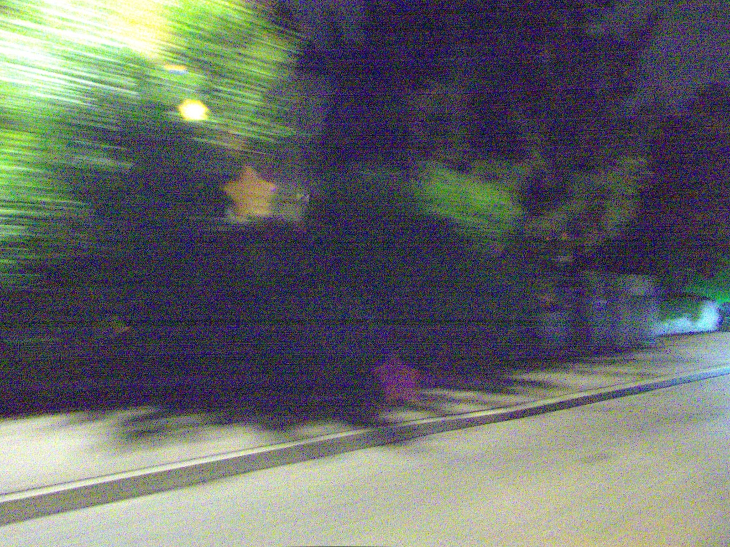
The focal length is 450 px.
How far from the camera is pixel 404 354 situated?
709cm

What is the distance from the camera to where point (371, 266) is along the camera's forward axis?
6608mm

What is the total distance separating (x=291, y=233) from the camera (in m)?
6.05

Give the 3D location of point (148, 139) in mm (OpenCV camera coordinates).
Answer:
(-2045, -1208, 4126)

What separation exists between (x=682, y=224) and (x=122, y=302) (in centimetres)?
1328

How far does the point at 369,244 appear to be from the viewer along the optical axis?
679 cm

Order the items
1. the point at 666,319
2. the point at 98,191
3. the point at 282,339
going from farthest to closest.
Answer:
the point at 666,319, the point at 282,339, the point at 98,191

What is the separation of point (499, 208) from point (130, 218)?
5.72 meters

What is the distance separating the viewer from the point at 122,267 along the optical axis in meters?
4.82

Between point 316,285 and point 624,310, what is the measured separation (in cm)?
822

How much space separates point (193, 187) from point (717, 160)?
49.3 ft

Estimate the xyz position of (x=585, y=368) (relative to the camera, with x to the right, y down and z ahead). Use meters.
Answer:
(3.52, 1.48, 7.40)

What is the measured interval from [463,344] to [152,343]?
501cm

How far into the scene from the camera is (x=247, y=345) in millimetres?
5736

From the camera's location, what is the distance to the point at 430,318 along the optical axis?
731cm

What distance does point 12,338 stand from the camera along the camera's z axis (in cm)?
430

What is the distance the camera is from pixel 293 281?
19.7 ft

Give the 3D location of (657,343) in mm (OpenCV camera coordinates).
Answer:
(6384, 1484, 10203)

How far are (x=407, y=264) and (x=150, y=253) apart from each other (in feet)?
12.1

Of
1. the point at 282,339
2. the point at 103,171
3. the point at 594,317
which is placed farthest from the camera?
the point at 594,317

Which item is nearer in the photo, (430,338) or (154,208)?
(154,208)

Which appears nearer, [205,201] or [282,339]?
[205,201]
